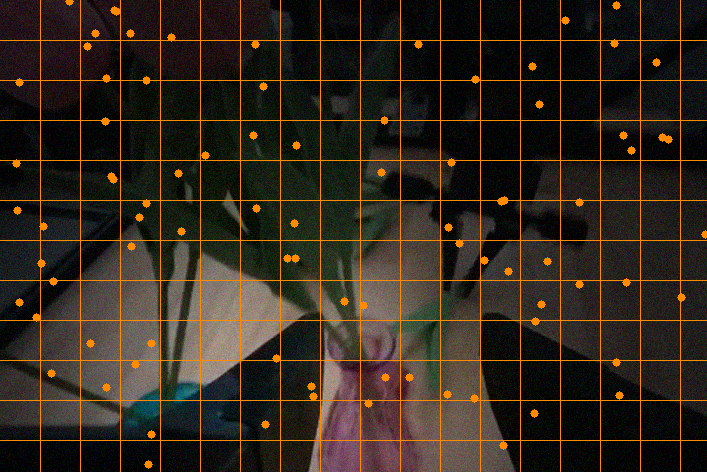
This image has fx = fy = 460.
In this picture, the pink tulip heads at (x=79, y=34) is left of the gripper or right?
Left
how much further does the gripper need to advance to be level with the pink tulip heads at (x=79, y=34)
Approximately 34 millimetres
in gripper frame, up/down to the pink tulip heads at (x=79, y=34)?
Up 70 millimetres
